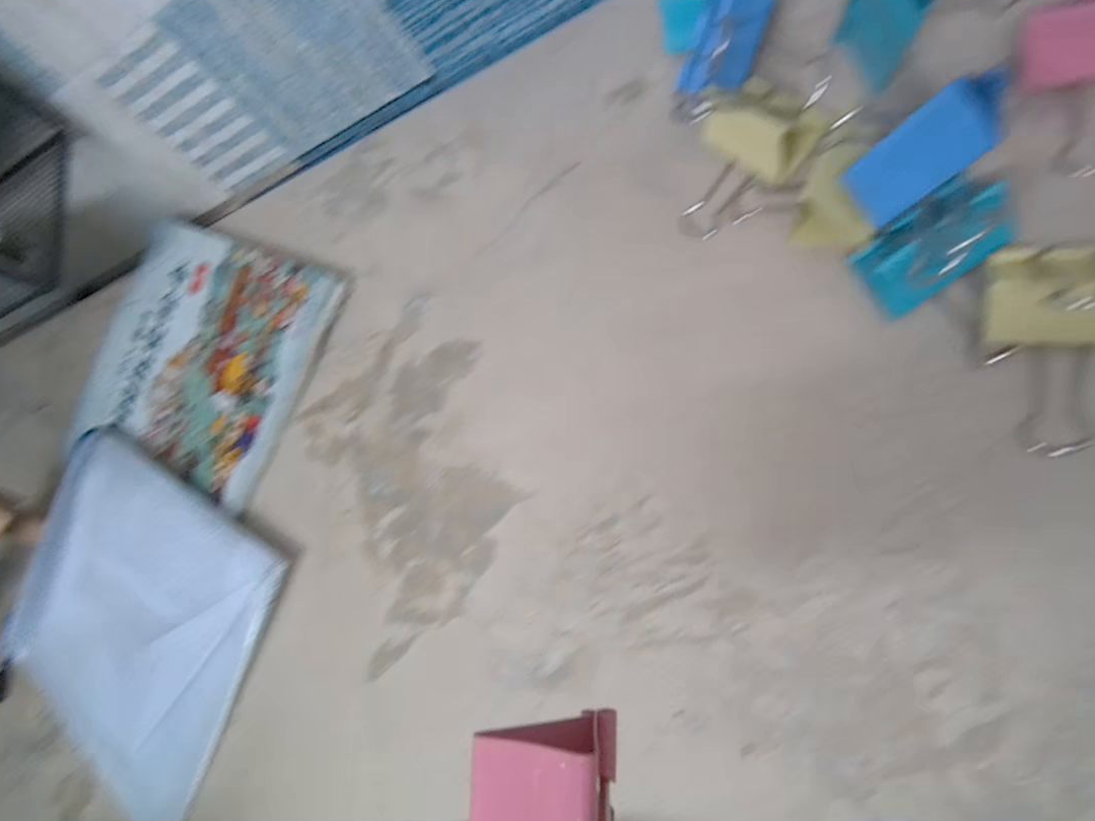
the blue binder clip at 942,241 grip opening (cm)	3.1
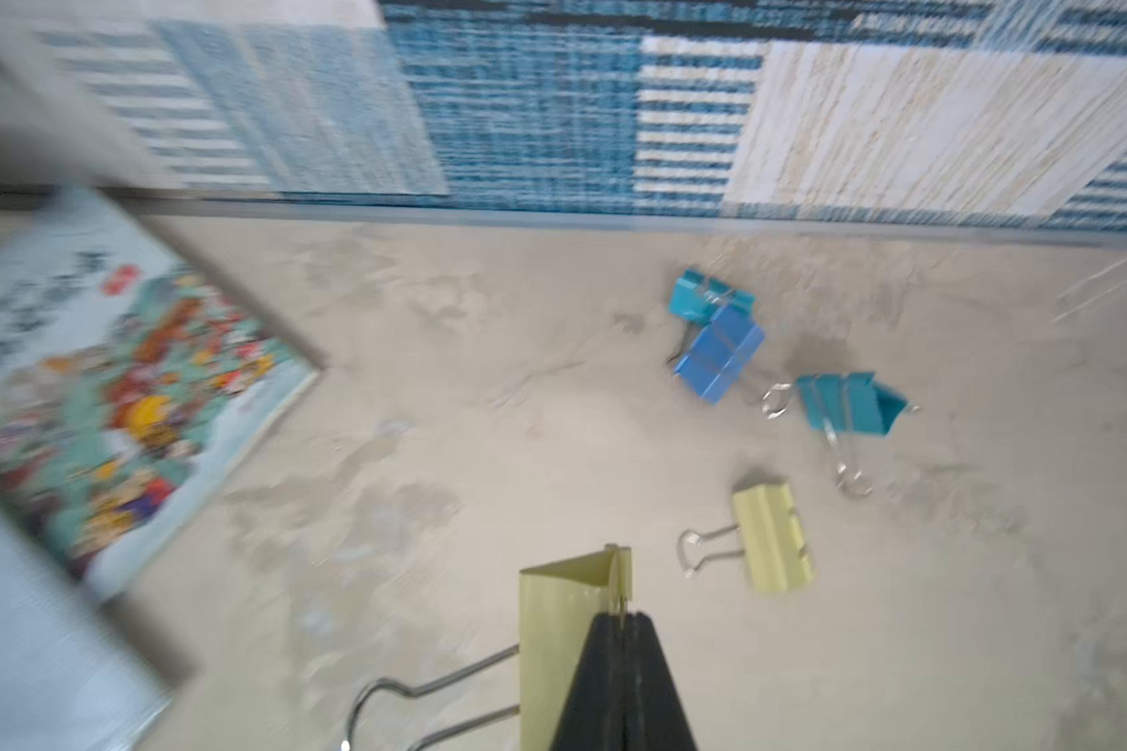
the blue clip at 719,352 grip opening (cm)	3.4
